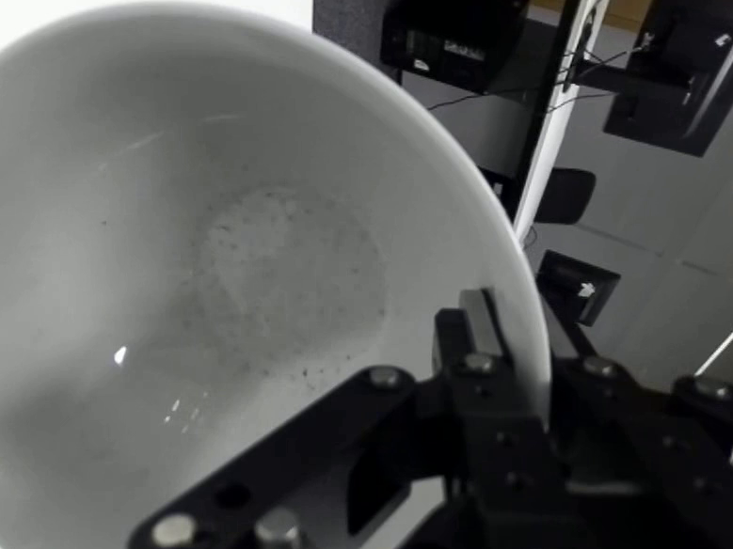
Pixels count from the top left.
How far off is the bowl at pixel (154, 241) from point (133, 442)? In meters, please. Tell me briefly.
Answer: Roughly 0.07 meters.
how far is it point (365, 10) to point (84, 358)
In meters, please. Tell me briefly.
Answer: Best guess: 2.32 meters.
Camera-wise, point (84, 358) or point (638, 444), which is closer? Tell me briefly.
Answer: Should be point (638, 444).
